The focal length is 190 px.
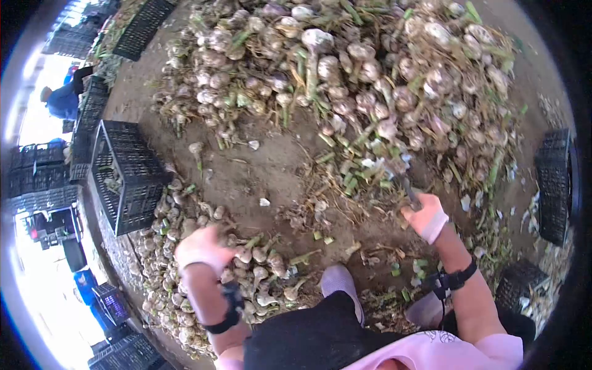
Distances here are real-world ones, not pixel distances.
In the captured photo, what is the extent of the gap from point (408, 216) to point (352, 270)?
249 millimetres

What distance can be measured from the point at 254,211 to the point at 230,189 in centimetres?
10.2

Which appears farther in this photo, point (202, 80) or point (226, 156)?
point (226, 156)

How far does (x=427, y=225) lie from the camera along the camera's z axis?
27.1 centimetres

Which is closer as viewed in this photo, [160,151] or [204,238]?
[204,238]

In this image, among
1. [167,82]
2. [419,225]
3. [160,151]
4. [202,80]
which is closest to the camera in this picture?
[419,225]

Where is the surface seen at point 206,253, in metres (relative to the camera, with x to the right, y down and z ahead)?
(-0.151, 0.117, 0.287)

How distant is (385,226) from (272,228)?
1.021 feet

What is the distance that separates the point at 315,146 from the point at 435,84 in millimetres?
330

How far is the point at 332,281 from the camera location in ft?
1.51

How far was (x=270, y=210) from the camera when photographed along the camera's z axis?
1.731 feet

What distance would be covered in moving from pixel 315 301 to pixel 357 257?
0.21m

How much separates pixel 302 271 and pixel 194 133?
585 mm

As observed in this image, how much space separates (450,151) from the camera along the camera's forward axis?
1.209 feet

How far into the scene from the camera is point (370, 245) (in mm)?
457

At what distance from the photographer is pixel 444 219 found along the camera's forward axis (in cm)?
26.0

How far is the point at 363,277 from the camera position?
0.46 m

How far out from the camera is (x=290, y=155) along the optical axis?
0.50 metres

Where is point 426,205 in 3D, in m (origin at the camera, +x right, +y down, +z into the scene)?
(0.242, 0.035, 0.281)

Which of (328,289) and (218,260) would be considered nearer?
(218,260)

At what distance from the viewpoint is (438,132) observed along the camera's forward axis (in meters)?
0.33

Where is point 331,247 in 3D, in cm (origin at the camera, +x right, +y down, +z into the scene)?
(10.2, 16.7, 48.4)

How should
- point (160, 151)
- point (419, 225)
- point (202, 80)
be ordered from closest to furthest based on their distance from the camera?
point (419, 225) → point (202, 80) → point (160, 151)
